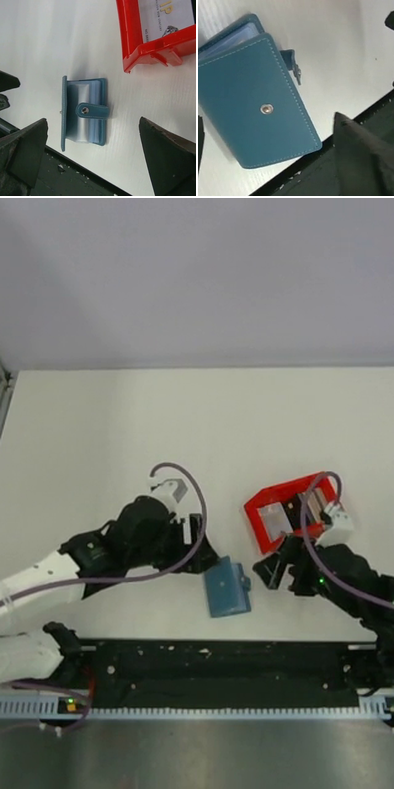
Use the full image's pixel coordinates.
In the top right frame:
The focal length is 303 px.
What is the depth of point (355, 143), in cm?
10.8
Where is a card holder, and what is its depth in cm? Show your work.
Location: (246, 99)
Opposite edges: (216, 34), (299, 156)
Apparent size = sqrt((299 - 216)^2 + (156 - 34)^2) = 148 px
Physical size ≈ 11.5 cm
Depth = focal length * physical size / apparent size = 303 * 11.5 / 148 = 23.5 cm
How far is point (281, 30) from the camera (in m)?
0.272
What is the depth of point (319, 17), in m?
0.293
